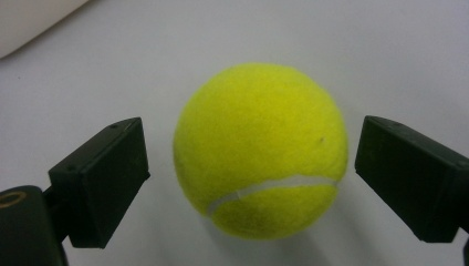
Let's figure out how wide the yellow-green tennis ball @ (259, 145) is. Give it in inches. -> 2.3 in
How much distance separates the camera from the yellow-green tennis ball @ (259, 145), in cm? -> 6.8 cm
